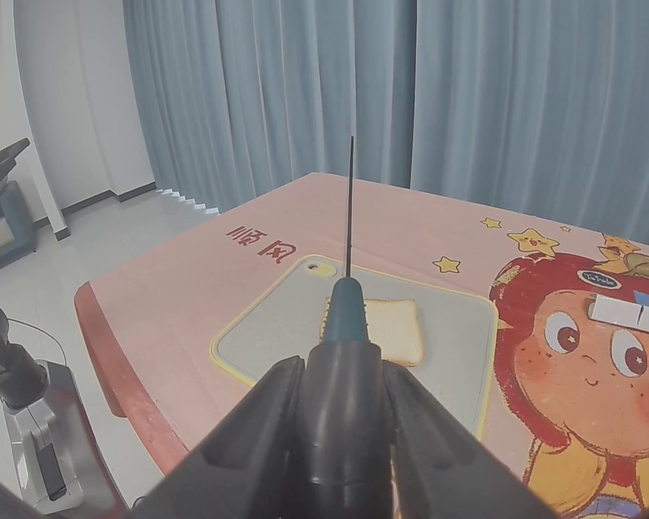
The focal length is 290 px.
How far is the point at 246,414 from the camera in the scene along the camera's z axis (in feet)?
0.229

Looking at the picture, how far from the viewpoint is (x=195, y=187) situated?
2294 mm

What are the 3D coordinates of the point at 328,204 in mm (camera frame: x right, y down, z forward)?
(8, -108, 554)

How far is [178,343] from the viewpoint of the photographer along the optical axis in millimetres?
292

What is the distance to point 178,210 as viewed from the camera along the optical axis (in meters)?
2.497

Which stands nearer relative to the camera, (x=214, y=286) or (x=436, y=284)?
(x=436, y=284)

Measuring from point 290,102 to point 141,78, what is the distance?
2046mm

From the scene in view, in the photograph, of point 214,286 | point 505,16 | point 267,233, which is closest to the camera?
point 214,286

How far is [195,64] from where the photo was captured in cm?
151.5

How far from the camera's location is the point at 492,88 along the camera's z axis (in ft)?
2.389

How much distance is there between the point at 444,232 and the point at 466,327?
0.658ft

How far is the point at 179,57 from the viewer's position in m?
1.596

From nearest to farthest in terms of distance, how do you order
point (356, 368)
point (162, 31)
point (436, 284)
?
point (356, 368) < point (436, 284) < point (162, 31)

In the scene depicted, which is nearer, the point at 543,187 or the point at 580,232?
the point at 580,232

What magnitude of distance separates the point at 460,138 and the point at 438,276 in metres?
0.757

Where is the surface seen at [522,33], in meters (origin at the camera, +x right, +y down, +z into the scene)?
(0.617, -0.684, 0.597)

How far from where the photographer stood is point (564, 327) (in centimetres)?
25.2

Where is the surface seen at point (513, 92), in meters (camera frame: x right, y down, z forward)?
(0.618, -0.527, 0.715)

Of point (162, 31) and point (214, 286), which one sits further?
point (162, 31)

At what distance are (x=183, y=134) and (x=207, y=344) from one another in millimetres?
2265

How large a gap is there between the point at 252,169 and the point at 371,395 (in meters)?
1.754

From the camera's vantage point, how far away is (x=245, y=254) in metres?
0.427

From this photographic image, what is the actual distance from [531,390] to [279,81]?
1.486 meters
